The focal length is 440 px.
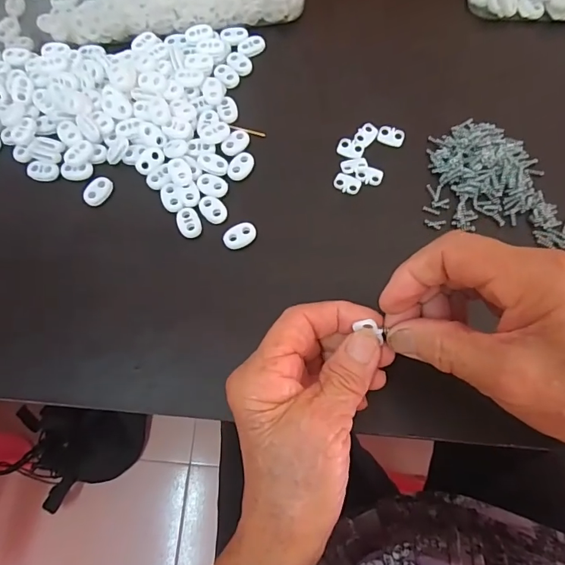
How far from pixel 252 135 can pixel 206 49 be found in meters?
0.084

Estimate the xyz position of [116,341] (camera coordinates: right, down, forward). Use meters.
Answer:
(-0.104, 0.037, 0.273)

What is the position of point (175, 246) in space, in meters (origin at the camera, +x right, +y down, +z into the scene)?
(-0.073, -0.024, 0.297)

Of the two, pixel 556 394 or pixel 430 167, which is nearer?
pixel 556 394

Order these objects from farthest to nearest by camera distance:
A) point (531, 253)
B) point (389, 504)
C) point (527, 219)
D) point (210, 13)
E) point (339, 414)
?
point (389, 504) > point (210, 13) > point (527, 219) > point (339, 414) > point (531, 253)

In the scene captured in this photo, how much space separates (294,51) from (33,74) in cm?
20.5

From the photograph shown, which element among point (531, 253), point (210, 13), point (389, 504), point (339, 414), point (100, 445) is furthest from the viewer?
point (100, 445)

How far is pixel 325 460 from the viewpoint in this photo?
18.6 cm

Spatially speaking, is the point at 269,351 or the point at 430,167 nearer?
the point at 269,351

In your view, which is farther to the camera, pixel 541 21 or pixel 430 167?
pixel 541 21

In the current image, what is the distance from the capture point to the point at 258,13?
355mm

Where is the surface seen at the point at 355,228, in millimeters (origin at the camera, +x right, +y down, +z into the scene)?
(51, -38, 304)

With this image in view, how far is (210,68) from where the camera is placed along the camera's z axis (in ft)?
1.118

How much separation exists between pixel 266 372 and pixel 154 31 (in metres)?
0.303

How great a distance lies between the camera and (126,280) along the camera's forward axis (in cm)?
28.8

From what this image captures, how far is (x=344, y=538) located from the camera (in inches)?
14.36

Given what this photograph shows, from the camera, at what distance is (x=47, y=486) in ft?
3.199

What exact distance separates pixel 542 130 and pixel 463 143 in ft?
0.206

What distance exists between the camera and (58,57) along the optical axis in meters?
0.340

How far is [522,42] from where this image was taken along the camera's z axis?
0.352 metres

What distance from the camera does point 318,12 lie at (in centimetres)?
36.6

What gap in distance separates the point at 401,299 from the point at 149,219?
0.605 feet

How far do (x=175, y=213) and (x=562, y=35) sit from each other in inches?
13.35
